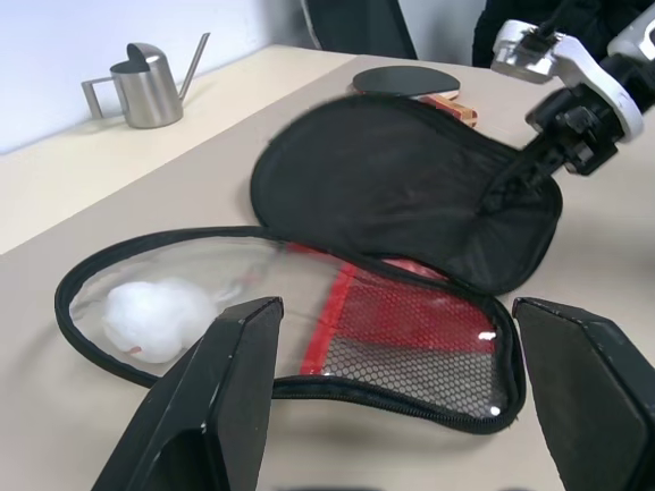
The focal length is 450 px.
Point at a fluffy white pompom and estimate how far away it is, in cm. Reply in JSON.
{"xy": [154, 320], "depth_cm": 24.9}
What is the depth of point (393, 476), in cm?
21.2
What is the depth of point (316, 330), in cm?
28.3
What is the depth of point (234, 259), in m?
0.342
